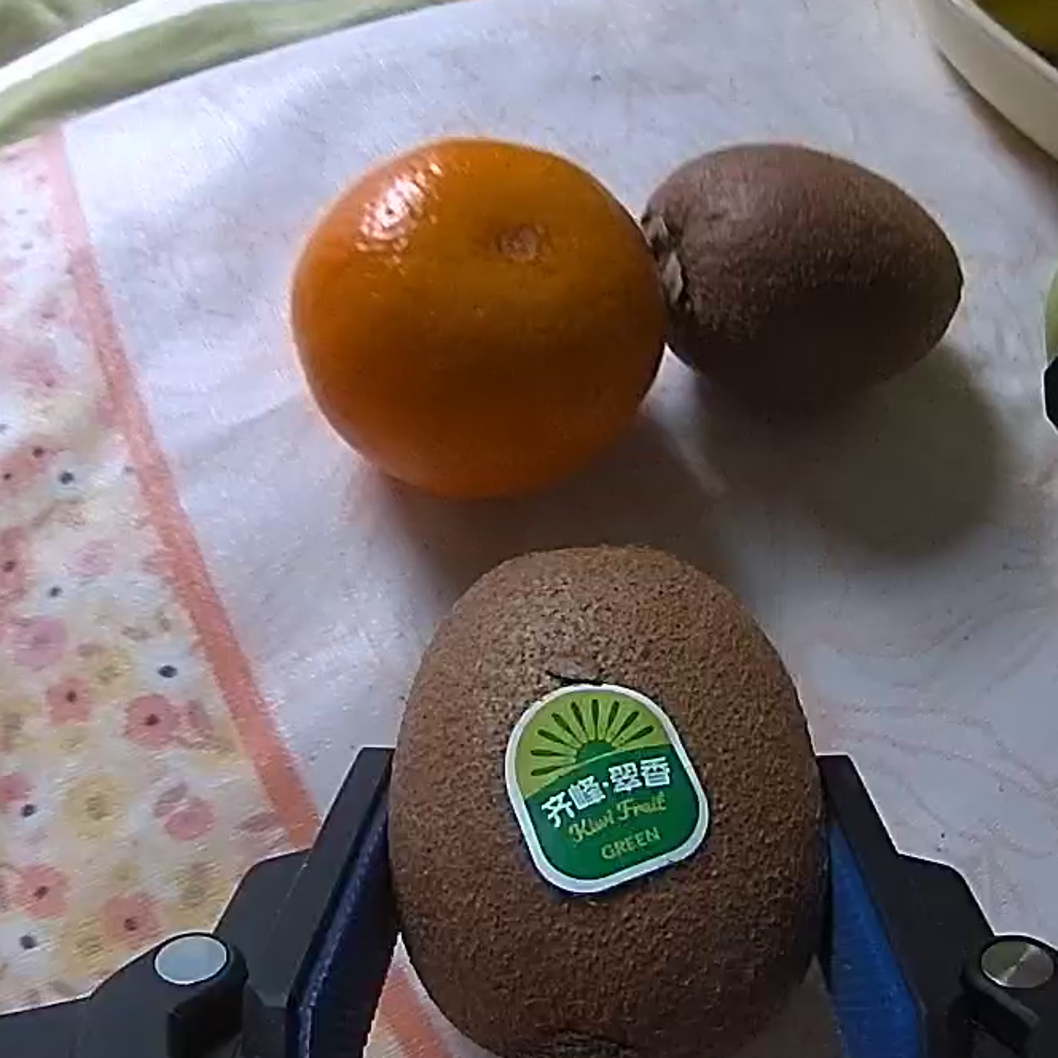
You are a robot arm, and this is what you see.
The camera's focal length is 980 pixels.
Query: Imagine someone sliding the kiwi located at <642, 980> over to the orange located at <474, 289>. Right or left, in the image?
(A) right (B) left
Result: B
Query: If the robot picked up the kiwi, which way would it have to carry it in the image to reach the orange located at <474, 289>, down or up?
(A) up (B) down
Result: A
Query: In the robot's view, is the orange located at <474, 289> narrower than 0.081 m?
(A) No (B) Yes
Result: B
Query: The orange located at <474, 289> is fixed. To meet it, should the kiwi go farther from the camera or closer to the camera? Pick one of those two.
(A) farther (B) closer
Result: A
